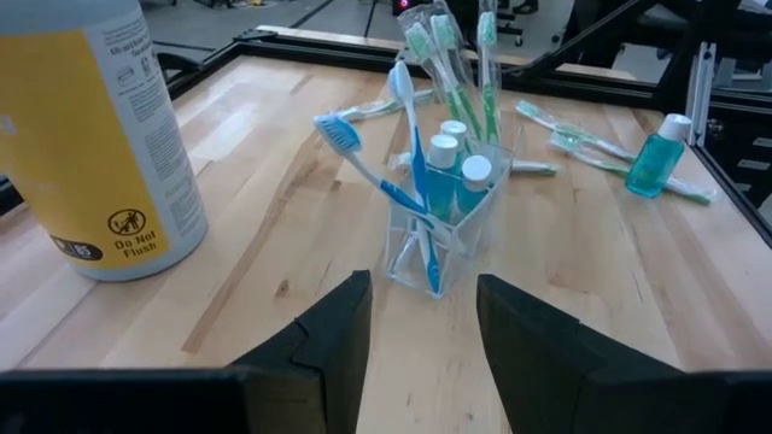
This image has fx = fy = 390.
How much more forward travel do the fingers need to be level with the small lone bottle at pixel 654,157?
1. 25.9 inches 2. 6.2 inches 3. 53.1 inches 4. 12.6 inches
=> 4. 12.6 inches
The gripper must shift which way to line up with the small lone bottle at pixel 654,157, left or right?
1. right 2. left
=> 1. right
